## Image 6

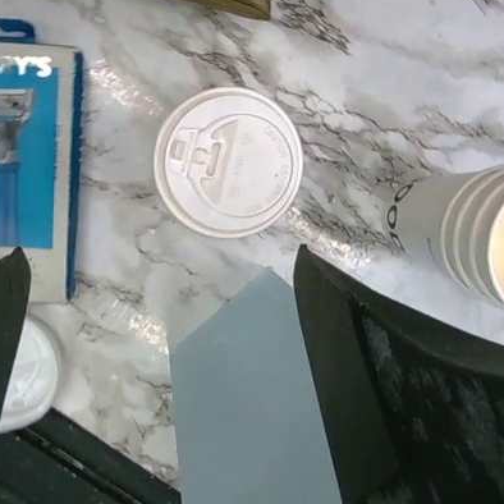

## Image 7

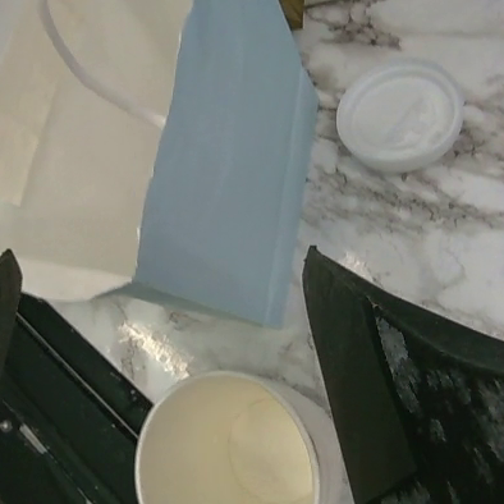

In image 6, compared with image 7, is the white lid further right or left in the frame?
left
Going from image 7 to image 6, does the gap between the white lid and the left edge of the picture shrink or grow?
shrink
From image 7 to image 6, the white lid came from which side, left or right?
right
